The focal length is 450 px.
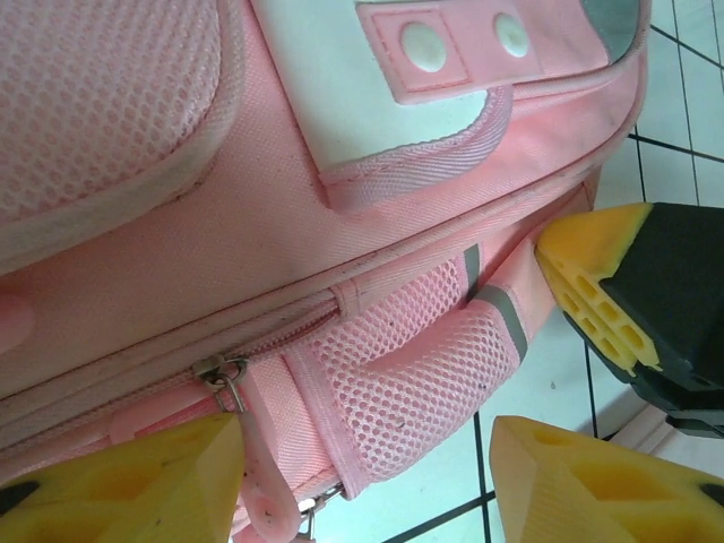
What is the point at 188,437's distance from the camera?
0.080 metres

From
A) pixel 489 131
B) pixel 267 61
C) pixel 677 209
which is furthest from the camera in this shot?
pixel 677 209

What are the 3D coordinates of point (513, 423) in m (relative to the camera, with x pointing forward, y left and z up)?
(0.085, -0.029, -0.029)

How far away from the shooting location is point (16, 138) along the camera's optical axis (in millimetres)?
65

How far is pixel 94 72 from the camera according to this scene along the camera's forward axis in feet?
0.230

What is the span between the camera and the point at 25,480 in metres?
0.065

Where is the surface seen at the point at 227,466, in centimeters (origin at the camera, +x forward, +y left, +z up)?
(8.4, 2.5, -3.6)

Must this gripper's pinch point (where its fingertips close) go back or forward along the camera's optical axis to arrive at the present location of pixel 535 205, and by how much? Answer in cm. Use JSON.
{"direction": "forward", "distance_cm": 6.2}

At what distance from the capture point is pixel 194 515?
2.70 inches

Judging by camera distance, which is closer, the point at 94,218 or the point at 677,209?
the point at 94,218

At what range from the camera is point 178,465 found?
0.228ft

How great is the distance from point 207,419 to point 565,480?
6.3 centimetres

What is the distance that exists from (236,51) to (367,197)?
4.0 cm

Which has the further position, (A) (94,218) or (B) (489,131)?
(B) (489,131)

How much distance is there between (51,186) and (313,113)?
5.2 centimetres

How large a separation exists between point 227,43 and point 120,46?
18 millimetres

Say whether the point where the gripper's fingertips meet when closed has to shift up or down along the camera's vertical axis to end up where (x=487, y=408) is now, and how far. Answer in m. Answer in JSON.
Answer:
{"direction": "down", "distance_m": 0.029}

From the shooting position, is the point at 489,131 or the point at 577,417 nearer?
the point at 489,131

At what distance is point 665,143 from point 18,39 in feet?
1.397

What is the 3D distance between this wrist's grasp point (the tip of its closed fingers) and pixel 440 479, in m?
0.118

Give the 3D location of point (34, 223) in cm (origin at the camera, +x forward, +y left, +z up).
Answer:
(6.6, 4.8, 0.8)

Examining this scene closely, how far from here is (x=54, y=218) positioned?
6.7 cm

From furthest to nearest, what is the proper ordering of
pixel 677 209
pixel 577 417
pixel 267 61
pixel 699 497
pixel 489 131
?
1. pixel 577 417
2. pixel 677 209
3. pixel 489 131
4. pixel 267 61
5. pixel 699 497

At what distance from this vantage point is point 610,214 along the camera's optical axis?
165 mm

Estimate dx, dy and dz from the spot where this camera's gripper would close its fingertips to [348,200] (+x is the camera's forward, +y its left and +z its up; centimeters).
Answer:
(1.0, 0.4, 5.1)

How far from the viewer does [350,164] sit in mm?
98

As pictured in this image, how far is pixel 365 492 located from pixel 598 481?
0.383 feet
